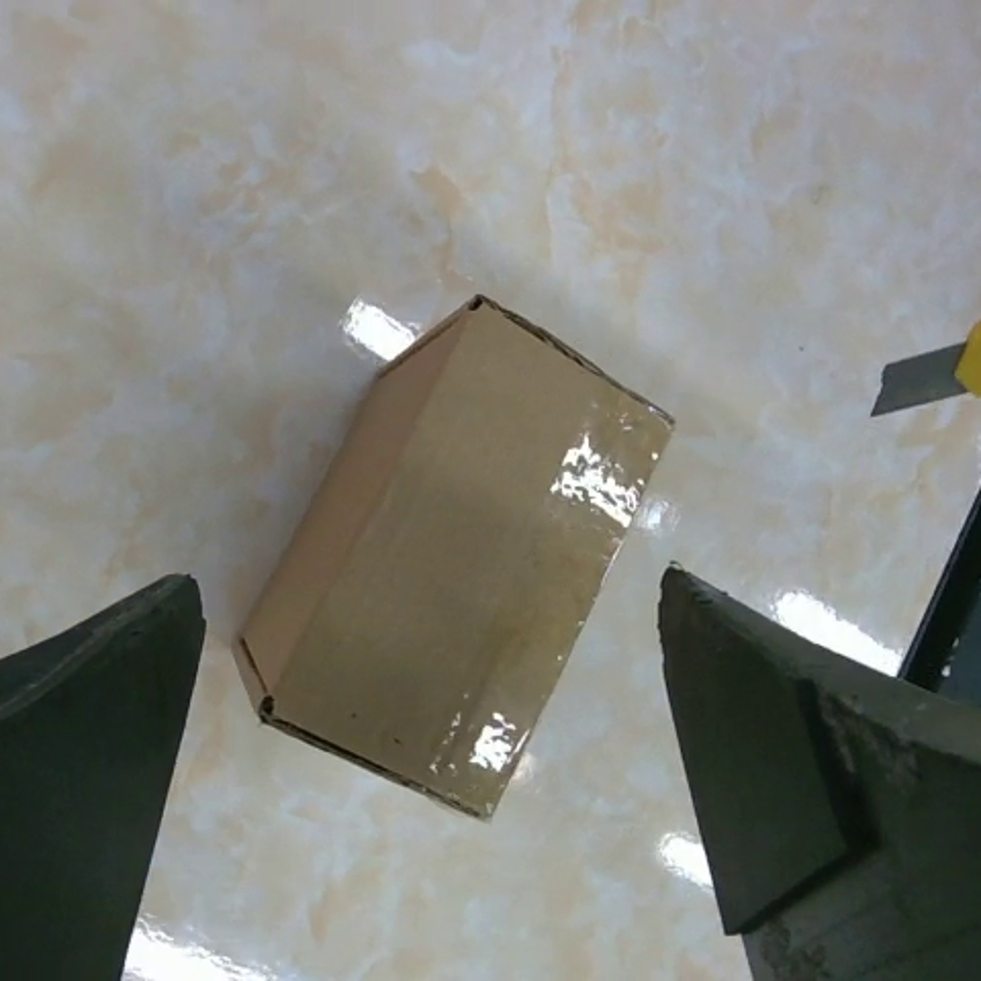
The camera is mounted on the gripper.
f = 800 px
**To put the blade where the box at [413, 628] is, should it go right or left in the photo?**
left

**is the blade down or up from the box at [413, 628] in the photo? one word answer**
up

